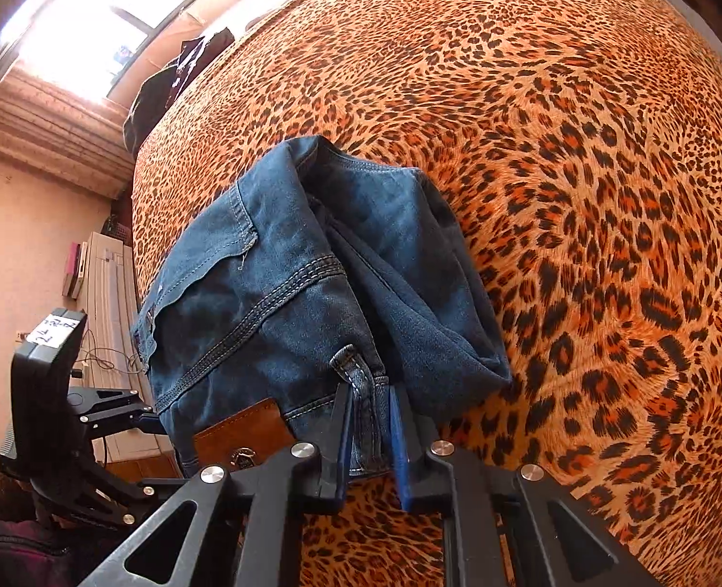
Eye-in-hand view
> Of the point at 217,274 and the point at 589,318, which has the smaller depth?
The point at 589,318
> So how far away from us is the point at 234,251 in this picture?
15.9 cm
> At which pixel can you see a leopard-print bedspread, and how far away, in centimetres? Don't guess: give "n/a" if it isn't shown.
579,186, 13.5 cm
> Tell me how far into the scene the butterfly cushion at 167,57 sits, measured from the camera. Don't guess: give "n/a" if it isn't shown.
n/a
